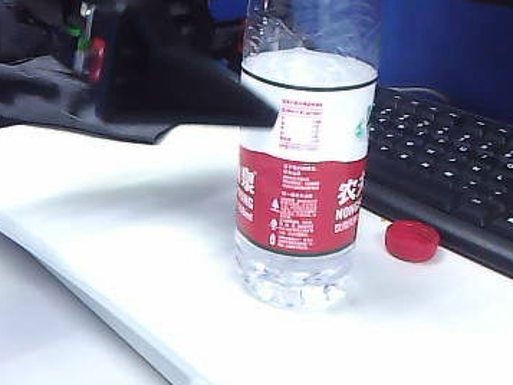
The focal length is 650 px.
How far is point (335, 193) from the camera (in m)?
0.319
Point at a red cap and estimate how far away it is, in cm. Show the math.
Position in the image: (411, 242)
Edge pixels: (386, 237), (437, 245)
Size in pixels = sqrt((437 - 386)**2 + (245 - 237)**2) = 52 px
Physical size ~ 3.1 cm
Depth = focal length * physical size / size in pixels = 650 * 3.1 / 52 = 38.8 cm
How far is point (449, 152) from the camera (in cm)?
48.8
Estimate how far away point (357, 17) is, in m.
0.290
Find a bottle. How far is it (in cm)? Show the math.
Position in the image: (312, 33)
Edge pixels: (242, 70), (375, 83)
Size in pixels = sqrt((375 - 242)**2 + (83 - 70)**2) = 134 px
Physical size ~ 6.3 cm
Depth = focal length * physical size / size in pixels = 650 * 6.3 / 134 = 30.6 cm
